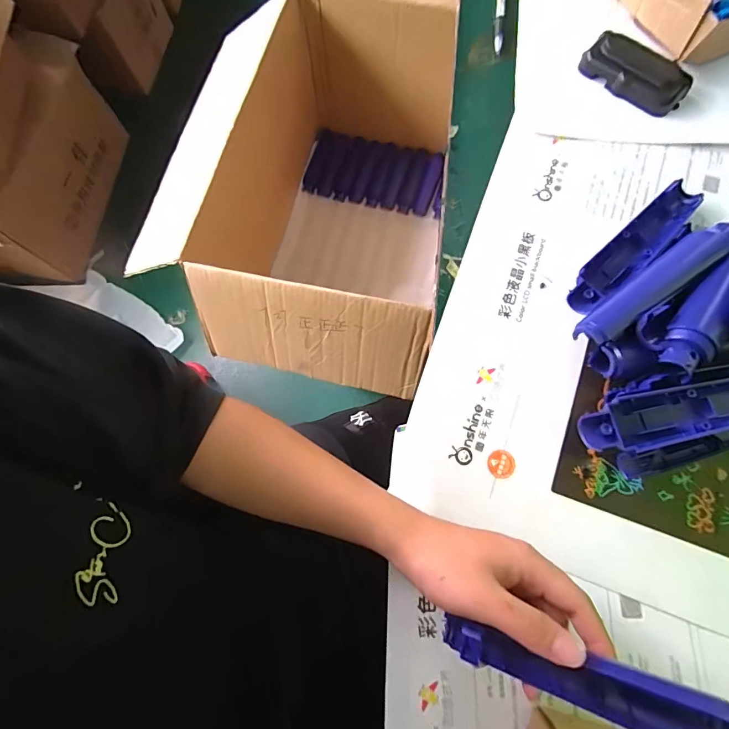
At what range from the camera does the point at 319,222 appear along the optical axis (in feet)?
2.924

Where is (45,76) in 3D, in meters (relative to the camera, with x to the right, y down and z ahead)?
(-0.870, -0.784, 1.123)

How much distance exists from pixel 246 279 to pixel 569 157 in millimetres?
396

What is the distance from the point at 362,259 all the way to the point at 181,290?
2.135ft

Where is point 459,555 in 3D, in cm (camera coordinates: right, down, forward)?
(6.0, 12.0, 25.9)

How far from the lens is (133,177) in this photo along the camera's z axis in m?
1.329

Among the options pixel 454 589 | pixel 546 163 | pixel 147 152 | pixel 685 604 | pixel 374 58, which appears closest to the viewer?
pixel 454 589

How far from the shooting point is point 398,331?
0.554 metres

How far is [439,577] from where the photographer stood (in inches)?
9.96

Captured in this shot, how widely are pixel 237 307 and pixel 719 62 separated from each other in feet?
2.060

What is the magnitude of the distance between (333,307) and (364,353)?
85mm

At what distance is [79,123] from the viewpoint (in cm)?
118.0

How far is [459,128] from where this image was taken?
0.434 meters

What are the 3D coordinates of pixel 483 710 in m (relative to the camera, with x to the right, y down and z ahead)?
(0.084, 0.246, 0.293)

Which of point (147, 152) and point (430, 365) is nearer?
point (430, 365)

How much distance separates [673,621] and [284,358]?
1.728ft

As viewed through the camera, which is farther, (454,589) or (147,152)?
(147,152)

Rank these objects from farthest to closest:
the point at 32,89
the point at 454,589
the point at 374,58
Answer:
the point at 32,89
the point at 374,58
the point at 454,589

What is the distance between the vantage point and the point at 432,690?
0.977ft

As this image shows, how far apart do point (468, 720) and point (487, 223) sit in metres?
0.407

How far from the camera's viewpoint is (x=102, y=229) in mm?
1294

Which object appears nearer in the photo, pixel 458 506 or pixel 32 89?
pixel 458 506

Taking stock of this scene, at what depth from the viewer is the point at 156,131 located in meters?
1.353
